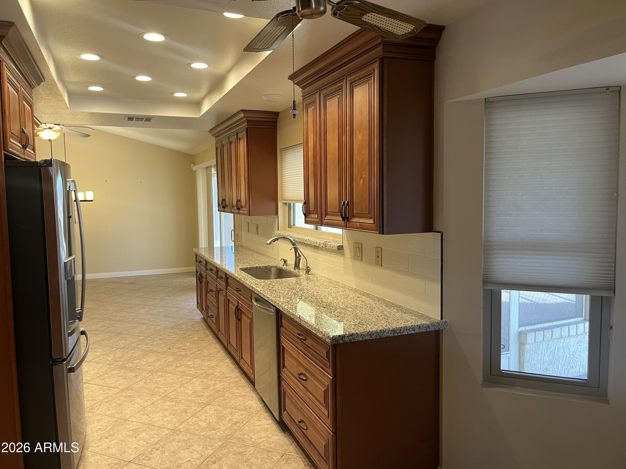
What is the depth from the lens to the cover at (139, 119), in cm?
499.1
